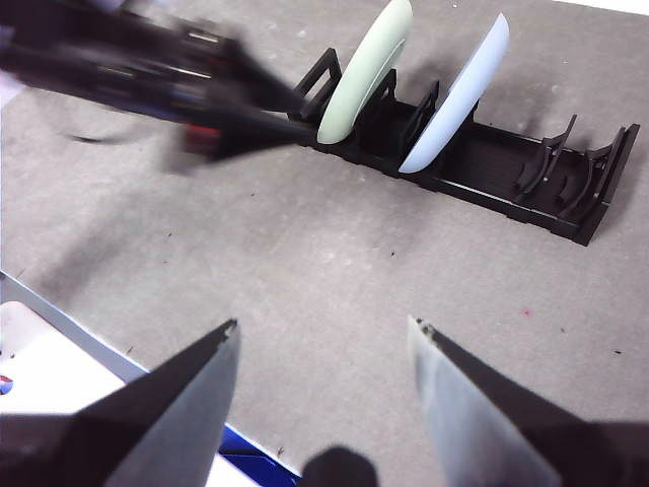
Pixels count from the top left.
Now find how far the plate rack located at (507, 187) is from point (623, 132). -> 13.0 centimeters
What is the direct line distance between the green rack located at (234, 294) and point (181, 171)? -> I'd need a view that shows the green rack, and this one doesn't.
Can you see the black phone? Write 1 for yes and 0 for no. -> 0
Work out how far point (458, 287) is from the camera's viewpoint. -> 51.5 centimeters
